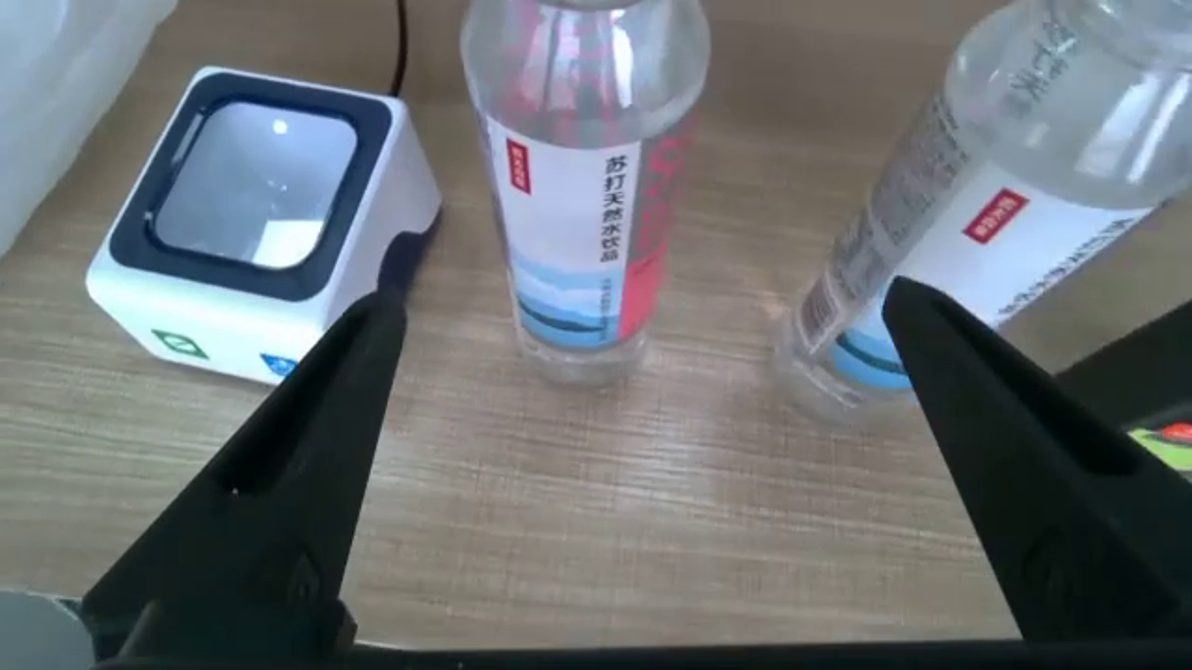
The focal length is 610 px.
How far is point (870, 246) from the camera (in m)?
0.18
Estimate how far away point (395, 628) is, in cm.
23.7
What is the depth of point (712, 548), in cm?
25.4
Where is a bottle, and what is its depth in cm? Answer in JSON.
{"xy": [1040, 159], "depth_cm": 13.0}
